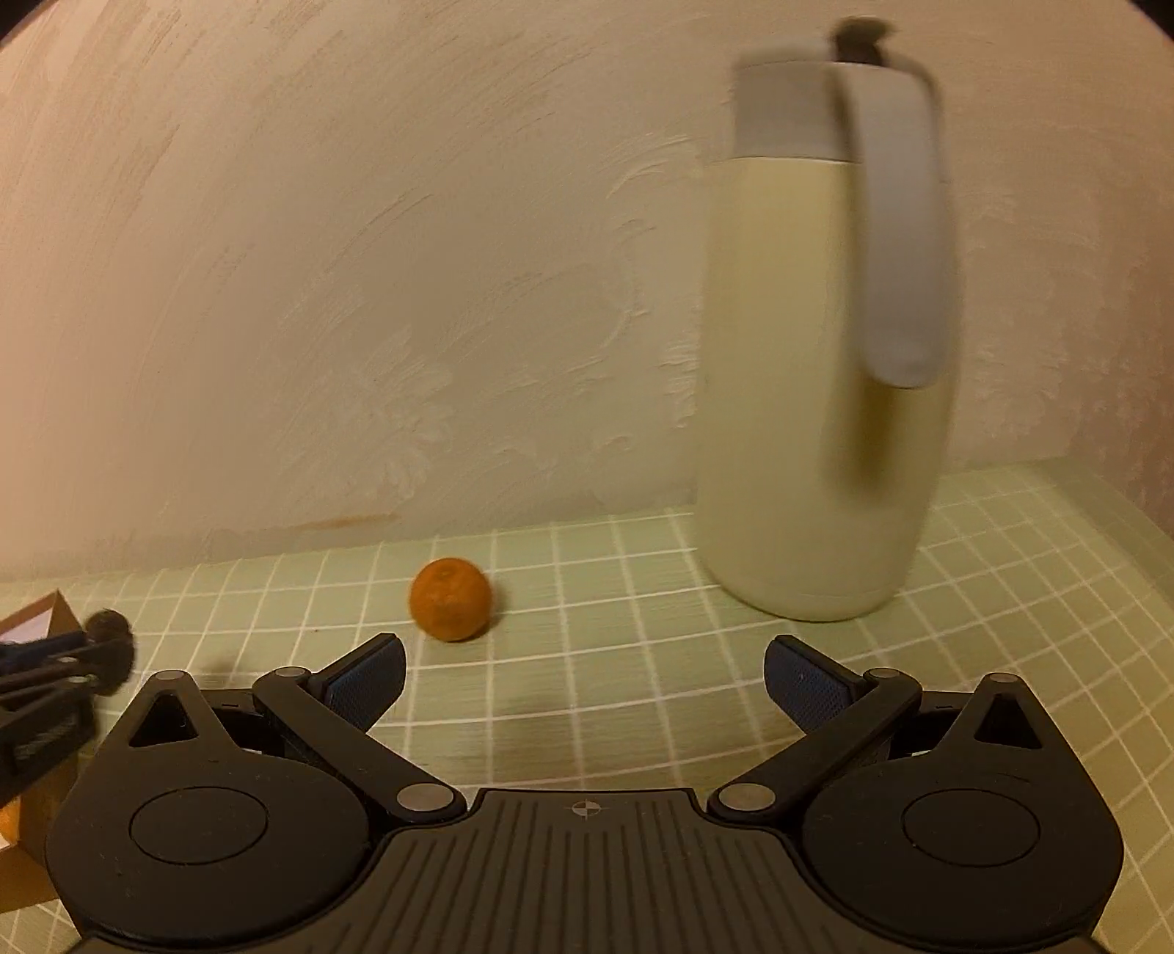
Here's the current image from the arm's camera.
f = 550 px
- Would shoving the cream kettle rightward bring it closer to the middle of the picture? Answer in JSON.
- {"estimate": "no"}
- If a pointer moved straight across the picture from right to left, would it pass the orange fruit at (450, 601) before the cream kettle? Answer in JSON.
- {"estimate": "no"}
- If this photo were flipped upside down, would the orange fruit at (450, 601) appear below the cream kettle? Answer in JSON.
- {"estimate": "no"}
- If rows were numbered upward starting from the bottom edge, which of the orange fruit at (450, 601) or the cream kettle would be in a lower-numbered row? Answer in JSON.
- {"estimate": "the orange fruit"}
